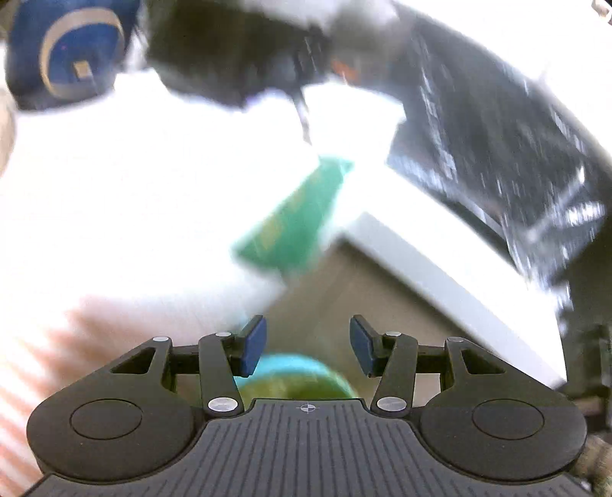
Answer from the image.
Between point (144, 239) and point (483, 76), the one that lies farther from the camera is point (483, 76).
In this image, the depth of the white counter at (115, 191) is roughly 7.7 in.
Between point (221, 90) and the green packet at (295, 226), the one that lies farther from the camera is point (221, 90).
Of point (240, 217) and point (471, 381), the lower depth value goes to point (471, 381).
